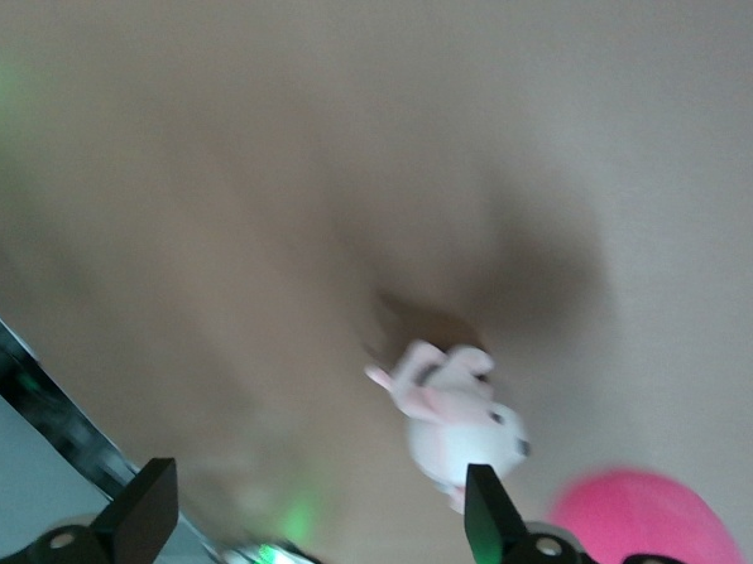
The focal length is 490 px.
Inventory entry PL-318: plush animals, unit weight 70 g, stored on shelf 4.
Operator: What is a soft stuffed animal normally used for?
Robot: Playing with or cuddling.
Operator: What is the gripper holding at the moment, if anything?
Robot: Nothing is clearly held.
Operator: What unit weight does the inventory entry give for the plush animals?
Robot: 70 g
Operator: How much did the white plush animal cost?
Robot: The photo doesn't show what it cost, so I can't tell.
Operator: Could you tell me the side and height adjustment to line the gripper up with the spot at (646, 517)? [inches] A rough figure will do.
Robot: right 7 inches; down 2 inches
